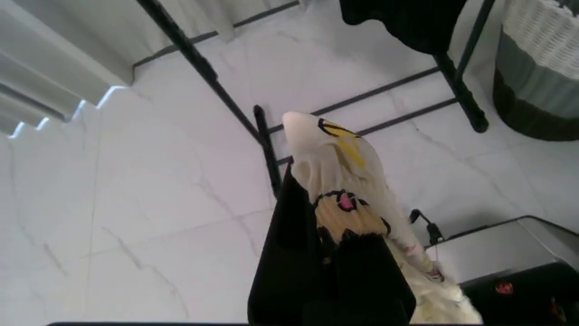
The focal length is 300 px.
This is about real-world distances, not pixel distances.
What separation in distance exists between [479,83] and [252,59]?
89.7 centimetres

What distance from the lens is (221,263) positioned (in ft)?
3.37

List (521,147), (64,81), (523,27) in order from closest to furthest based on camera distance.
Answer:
(523,27) → (521,147) → (64,81)

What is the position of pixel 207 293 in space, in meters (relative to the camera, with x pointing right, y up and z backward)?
(-0.272, -0.439, -1.004)

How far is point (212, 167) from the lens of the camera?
3.836 feet

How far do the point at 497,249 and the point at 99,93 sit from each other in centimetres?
169.9

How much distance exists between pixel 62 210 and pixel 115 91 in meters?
0.61

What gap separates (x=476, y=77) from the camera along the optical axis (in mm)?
1017

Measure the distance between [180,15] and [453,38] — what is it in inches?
44.65

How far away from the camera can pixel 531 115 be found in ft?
2.69

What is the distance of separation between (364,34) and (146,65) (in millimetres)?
1061

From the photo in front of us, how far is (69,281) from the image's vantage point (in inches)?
46.01

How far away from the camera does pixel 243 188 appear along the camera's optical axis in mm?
1103

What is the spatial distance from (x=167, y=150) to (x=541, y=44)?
125.5cm

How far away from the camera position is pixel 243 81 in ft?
4.21

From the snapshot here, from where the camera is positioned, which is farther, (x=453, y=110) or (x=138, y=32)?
(x=138, y=32)

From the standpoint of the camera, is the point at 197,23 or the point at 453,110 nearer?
the point at 453,110

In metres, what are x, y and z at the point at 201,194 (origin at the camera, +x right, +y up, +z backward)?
(-0.334, -0.111, -1.142)

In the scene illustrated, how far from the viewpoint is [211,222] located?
42.92 inches

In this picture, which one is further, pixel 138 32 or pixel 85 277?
pixel 138 32

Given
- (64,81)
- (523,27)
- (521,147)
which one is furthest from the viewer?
(64,81)

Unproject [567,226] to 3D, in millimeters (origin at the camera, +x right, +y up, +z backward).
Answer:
(787, -170, -815)

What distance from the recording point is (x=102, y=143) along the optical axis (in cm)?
136.7
